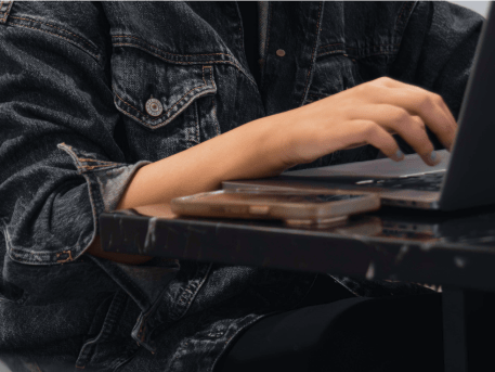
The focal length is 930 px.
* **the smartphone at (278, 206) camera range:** 23.9 in
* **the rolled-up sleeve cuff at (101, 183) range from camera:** 31.0 in
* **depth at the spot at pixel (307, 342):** 32.4 in
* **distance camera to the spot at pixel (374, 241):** 22.4 in
